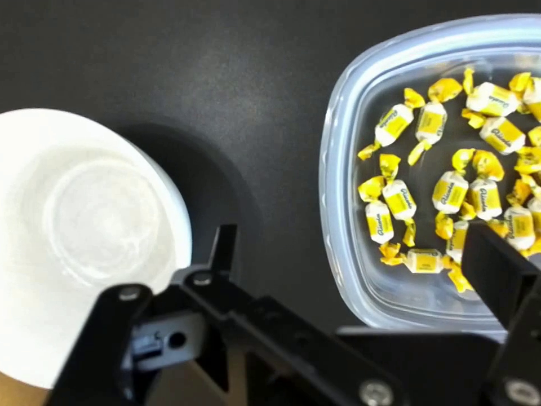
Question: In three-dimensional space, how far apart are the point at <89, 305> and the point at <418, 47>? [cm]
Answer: 27.3

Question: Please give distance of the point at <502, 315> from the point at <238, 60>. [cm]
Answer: 22.0

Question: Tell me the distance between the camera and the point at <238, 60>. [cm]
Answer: 27.9

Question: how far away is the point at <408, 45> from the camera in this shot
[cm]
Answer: 21.2

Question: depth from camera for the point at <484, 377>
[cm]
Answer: 8.2

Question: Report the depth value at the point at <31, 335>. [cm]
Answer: 27.2

